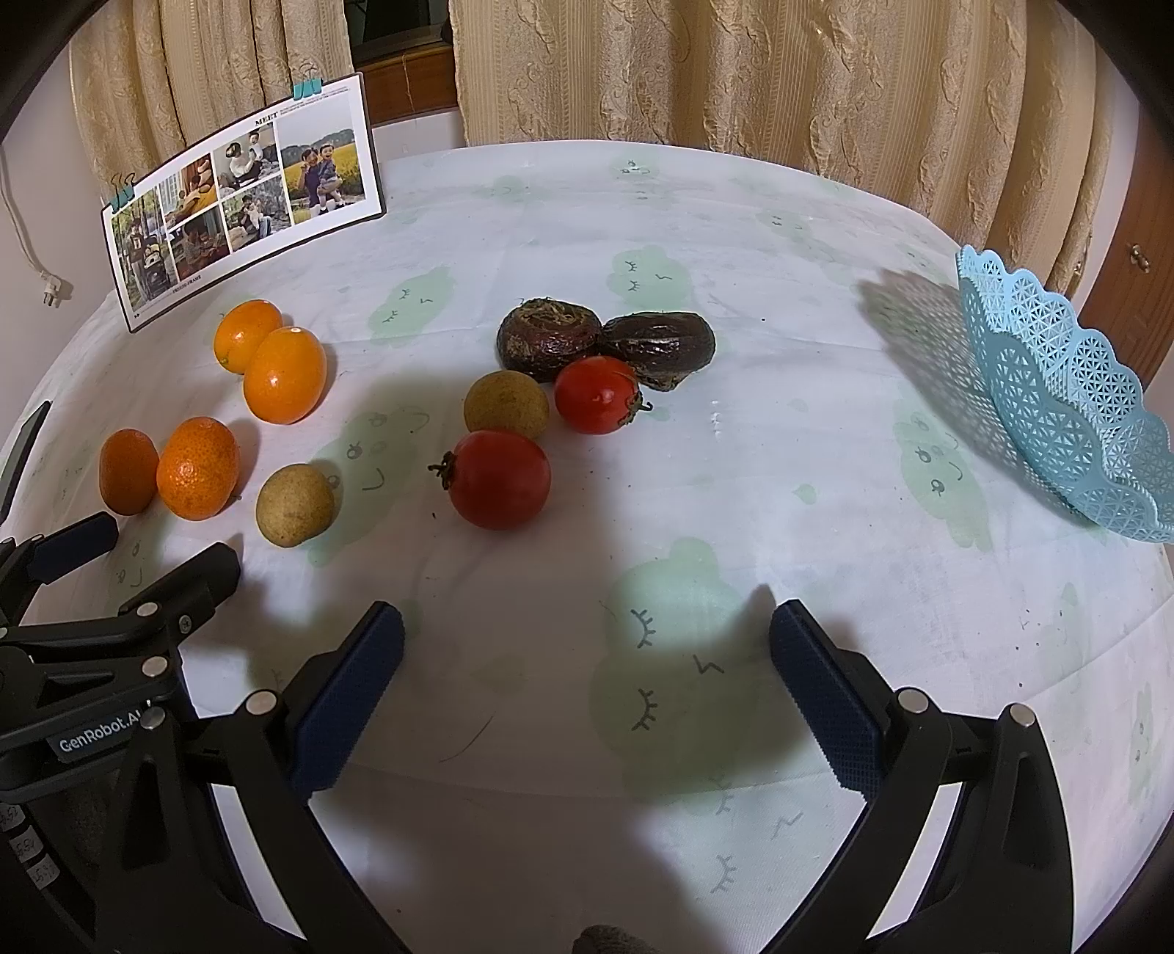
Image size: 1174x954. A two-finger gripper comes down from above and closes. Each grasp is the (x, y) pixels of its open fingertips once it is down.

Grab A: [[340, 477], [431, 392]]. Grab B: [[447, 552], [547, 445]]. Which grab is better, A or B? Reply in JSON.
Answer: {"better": "B", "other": "misses"}

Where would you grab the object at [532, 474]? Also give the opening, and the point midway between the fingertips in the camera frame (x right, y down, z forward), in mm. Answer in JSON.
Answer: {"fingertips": [[411, 523], [586, 470]], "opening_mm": 55, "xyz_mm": [-24, 5, 131]}

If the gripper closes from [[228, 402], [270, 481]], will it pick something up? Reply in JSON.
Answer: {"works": false, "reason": "slips"}

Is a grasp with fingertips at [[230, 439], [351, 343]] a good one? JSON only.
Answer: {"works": true}

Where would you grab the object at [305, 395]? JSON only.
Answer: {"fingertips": [[237, 435], [353, 353]]}

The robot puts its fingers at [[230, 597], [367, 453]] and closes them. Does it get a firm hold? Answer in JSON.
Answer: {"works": false, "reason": "blocked"}

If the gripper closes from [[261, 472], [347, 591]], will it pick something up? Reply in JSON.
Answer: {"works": true}

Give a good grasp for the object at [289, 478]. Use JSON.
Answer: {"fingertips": [[253, 571], [354, 465]]}

